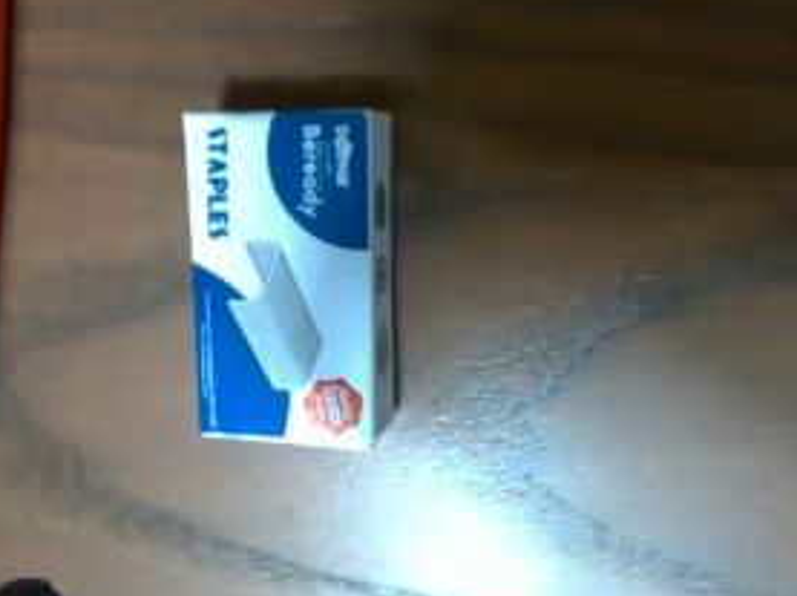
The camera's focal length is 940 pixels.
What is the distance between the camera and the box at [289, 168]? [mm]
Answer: 140 mm, roughly.
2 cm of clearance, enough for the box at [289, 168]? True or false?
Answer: False.
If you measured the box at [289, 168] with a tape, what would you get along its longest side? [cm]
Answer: Looks like 5.1 cm.
